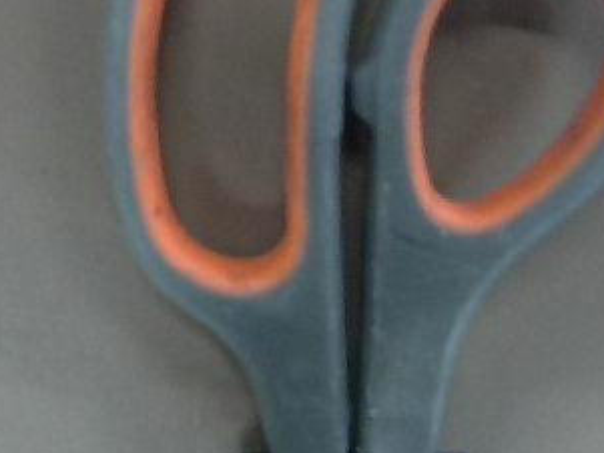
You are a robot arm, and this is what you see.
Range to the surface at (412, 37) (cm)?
13.0 cm
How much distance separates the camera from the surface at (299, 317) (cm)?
13.6 cm
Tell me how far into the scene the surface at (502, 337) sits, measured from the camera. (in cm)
15.0 cm
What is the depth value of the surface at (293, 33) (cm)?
13.2 cm
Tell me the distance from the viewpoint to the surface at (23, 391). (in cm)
14.7 cm
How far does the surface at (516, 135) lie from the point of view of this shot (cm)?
14.0 cm
